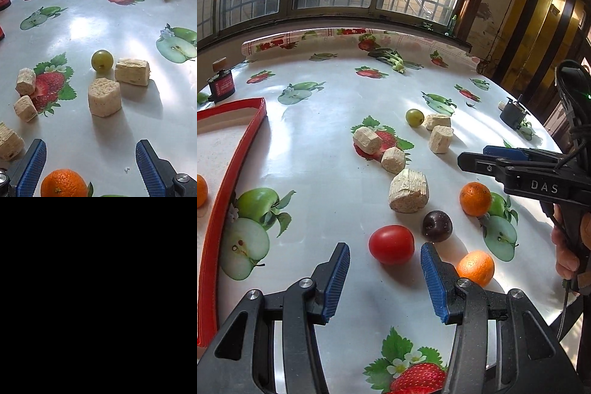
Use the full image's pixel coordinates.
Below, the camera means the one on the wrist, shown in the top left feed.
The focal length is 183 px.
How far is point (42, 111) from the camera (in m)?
0.195
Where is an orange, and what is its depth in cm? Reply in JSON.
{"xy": [64, 191], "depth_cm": 11.3}
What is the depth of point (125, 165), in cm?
14.7
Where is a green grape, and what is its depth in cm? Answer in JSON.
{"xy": [102, 60], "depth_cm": 20.0}
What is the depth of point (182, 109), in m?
0.170
